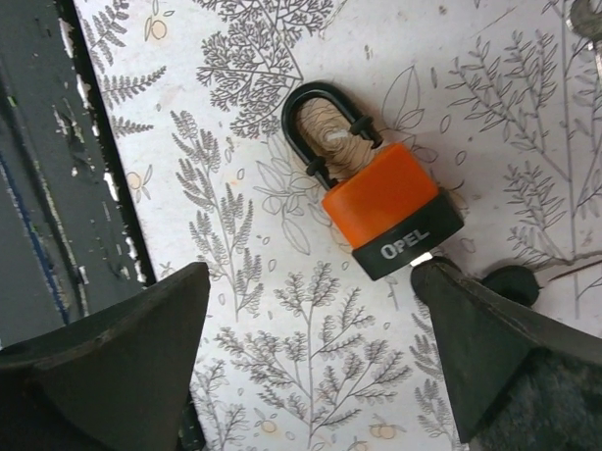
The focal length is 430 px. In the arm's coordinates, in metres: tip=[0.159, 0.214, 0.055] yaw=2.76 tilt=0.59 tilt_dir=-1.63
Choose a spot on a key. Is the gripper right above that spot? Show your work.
Key: at (600, 7)
Going straight down, the gripper lands at: (342, 225)
Offset right in the picture: about 0.093 m
Offset up in the picture: about 0.088 m
Picture right, in the arm's axes = (cos(yaw), sin(yaw)) = (cos(2.76), sin(2.76)) = (-0.928, 0.372)
Picture up, in the arm's axes = (-sin(yaw), cos(yaw)) = (-0.372, -0.928)
Move = offset right * picture right + offset up * picture up = 0.093 * (-0.928, 0.372) + 0.088 * (-0.372, -0.928) = (-0.119, -0.047) m
Target = tip + move = (0.159, 0.214) + (-0.119, -0.047) = (0.040, 0.167) m
Distance to move = sqrt((-0.119)^2 + (-0.047)^2) = 0.128 m
Lined up (within 0.02 m)? 0.128 >= 0.02, so no
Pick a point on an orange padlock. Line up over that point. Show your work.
Orange padlock: at (394, 215)
Going straight down, the gripper lands at: (342, 225)
Offset right in the picture: about 0.025 m
Offset up in the picture: about 0.013 m
Picture right, in the arm's axes = (cos(yaw), sin(yaw)) = (cos(2.76), sin(2.76)) = (-0.928, 0.372)
Picture up, in the arm's axes = (-sin(yaw), cos(yaw)) = (-0.372, -0.928)
Move = offset right * picture right + offset up * picture up = 0.025 * (-0.928, 0.372) + 0.013 * (-0.372, -0.928) = (-0.028, -0.003) m
Target = tip + move = (0.159, 0.214) + (-0.028, -0.003) = (0.131, 0.211) m
Distance to move = sqrt((-0.028)^2 + (-0.003)^2) = 0.028 m
Lined up already (within 0.02 m)? 0.028 >= 0.02, so no
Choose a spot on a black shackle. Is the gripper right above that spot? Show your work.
Black shackle: at (311, 90)
Going straight down, the gripper lands at: (342, 225)
Offset right in the picture: about -0.012 m
Offset up in the picture: about 0.060 m
Picture right, in the arm's axes = (cos(yaw), sin(yaw)) = (cos(2.76), sin(2.76)) = (-0.928, 0.372)
Picture up, in the arm's axes = (-sin(yaw), cos(yaw)) = (-0.372, -0.928)
Move = offset right * picture right + offset up * picture up = -0.012 * (-0.928, 0.372) + 0.060 * (-0.372, -0.928) = (-0.011, -0.060) m
Target = tip + move = (0.159, 0.214) + (-0.011, -0.060) = (0.148, 0.154) m
Distance to move = sqrt((-0.011)^2 + (-0.060)^2) = 0.061 m
Lined up (within 0.02 m)? 0.061 >= 0.02, so no
